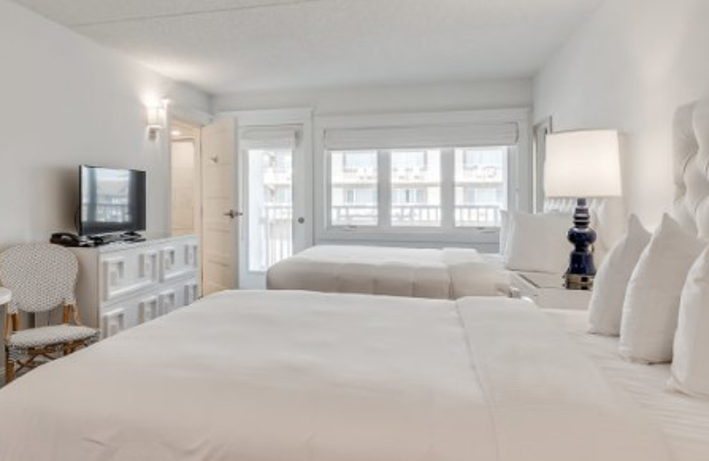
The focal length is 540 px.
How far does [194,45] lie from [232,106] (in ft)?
6.86

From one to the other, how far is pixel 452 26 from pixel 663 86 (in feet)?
5.89

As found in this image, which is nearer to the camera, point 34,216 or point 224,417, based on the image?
point 224,417

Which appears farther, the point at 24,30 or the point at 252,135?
the point at 252,135

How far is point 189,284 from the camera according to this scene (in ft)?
16.0

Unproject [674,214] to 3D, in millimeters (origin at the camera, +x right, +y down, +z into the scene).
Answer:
(1366, -64, 2580)

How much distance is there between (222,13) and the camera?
12.2 feet

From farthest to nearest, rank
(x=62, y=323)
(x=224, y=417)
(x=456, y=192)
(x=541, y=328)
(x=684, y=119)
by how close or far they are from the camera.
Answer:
(x=456, y=192)
(x=62, y=323)
(x=684, y=119)
(x=541, y=328)
(x=224, y=417)

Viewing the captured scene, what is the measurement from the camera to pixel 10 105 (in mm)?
3268

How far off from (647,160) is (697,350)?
177 cm

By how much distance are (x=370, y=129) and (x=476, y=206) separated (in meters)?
1.46

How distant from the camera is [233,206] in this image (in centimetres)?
613

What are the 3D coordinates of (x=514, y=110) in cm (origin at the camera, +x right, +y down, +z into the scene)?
(163, -126, 602)

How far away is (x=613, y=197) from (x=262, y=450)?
9.38ft

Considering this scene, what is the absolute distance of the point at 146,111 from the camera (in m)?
4.95

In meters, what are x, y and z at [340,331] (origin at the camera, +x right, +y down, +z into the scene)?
(-0.07, 0.38, 2.01)

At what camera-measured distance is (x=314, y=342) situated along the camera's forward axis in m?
1.85

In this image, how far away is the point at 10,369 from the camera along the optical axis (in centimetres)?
289

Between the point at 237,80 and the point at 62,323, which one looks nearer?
the point at 62,323

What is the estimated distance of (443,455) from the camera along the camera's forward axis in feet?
3.67

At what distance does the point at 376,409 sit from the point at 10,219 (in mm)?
3088

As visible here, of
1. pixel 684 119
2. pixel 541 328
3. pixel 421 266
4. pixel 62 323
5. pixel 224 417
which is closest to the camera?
pixel 224 417

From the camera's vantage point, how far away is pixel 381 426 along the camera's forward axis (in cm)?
119
